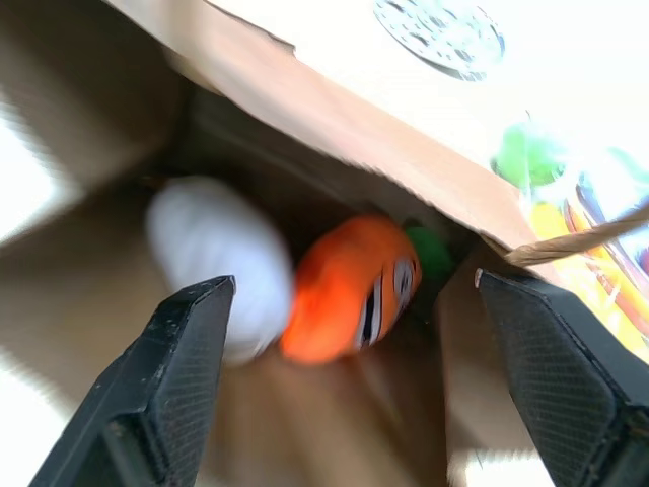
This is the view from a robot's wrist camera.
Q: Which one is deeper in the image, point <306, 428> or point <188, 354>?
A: point <306, 428>
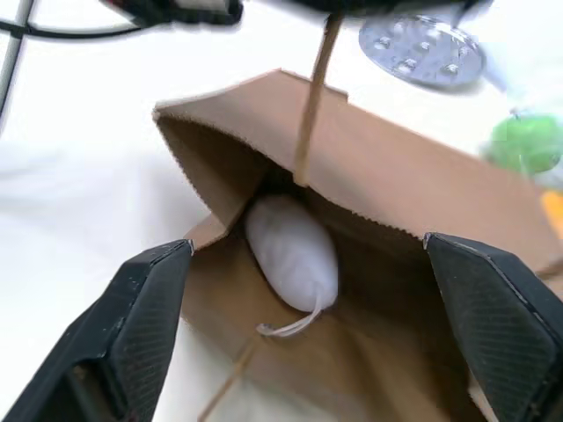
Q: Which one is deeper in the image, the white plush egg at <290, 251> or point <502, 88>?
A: point <502, 88>
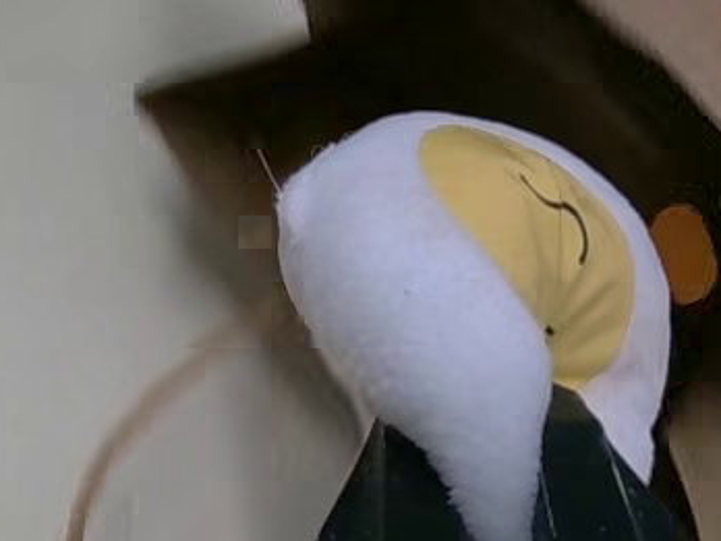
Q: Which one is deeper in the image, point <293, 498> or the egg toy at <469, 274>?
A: point <293, 498>
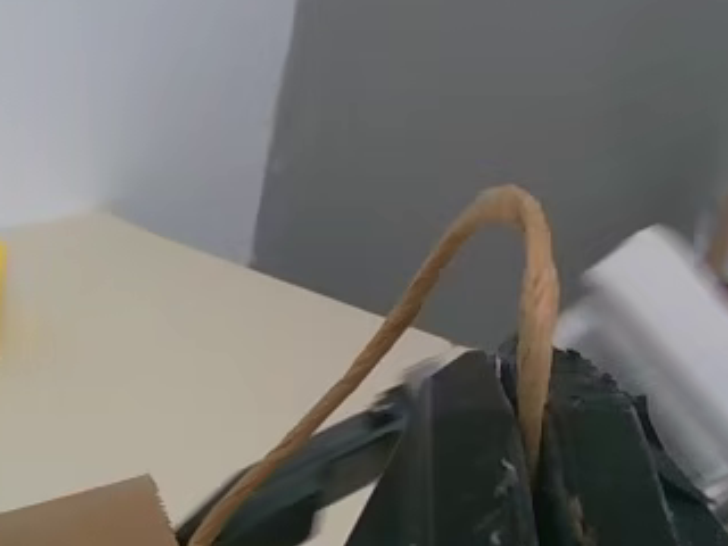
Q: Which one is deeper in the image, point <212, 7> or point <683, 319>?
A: point <212, 7>
